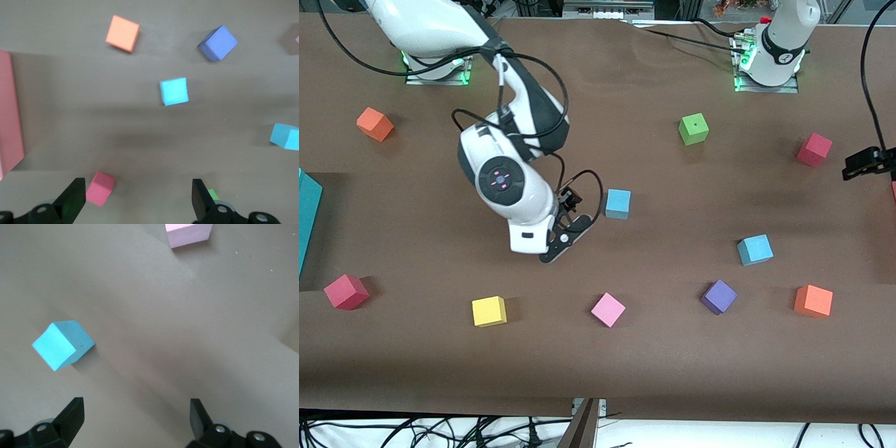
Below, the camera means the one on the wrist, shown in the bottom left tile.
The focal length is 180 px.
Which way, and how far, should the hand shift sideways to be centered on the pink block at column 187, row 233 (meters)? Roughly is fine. Right by 0.06 m.
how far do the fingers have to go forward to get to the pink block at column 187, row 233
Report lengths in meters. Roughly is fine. 0.11 m.
